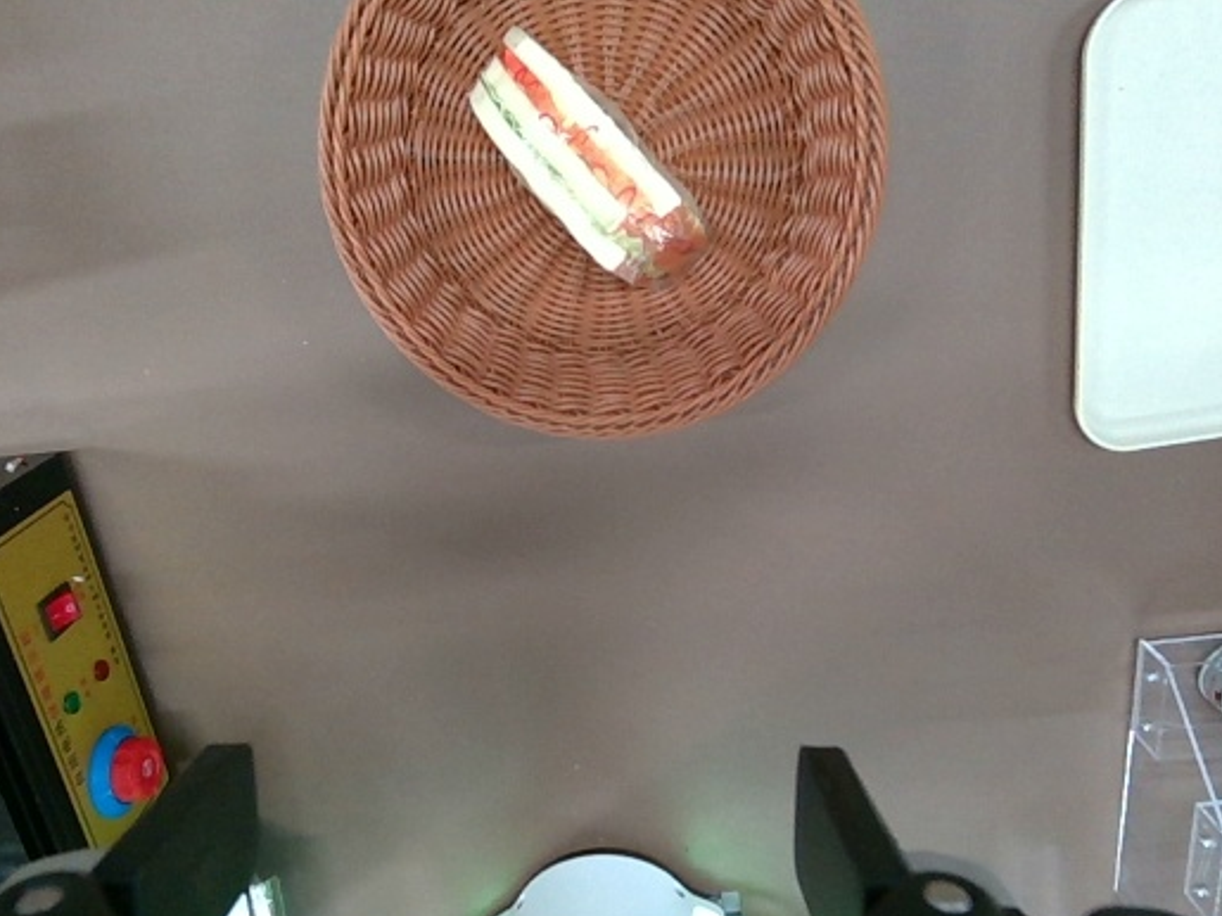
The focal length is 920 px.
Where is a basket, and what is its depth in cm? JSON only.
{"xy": [409, 240], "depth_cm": 52.2}
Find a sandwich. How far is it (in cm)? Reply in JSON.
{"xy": [584, 155], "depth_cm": 43.2}
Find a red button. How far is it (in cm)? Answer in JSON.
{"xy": [60, 611], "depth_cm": 56.2}
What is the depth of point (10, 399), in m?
0.58
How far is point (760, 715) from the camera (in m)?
0.66
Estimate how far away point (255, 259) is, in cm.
54.9
